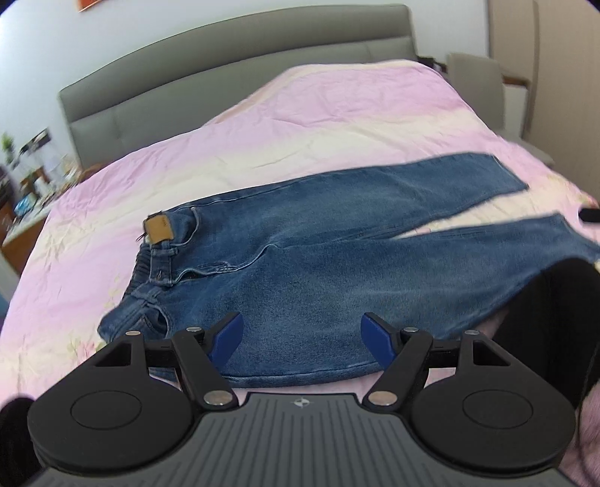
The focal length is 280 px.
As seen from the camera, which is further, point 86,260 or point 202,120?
point 202,120

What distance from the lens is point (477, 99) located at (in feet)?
3.720

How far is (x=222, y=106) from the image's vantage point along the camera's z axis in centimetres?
115.5

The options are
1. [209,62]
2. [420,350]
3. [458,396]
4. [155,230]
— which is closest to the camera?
[458,396]

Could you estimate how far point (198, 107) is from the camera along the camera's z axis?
1136mm

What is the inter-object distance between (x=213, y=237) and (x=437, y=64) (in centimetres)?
179.9

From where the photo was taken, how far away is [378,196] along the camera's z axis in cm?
59.3

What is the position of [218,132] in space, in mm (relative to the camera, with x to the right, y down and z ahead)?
(-340, -466, 959)

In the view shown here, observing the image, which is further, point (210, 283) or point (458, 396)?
point (210, 283)

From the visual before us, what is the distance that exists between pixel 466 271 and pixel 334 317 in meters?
0.243

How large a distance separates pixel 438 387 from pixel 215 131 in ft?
3.612

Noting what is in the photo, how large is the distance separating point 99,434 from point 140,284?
0.503 m

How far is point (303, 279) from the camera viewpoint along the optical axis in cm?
44.8

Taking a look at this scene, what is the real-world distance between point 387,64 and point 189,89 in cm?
94.6

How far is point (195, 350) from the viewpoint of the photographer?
0.281 ft

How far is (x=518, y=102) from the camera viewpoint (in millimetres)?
1298

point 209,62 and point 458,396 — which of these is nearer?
point 458,396

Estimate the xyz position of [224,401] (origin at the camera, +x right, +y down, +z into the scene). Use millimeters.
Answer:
(-21, 37, 61)

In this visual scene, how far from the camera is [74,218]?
72.1cm

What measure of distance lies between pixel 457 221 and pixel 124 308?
63.3cm

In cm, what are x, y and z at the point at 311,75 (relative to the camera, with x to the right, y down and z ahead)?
(1.5, -78.6, 105.3)

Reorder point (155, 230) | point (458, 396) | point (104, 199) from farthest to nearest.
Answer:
point (104, 199)
point (155, 230)
point (458, 396)

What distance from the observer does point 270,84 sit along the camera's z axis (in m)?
1.120
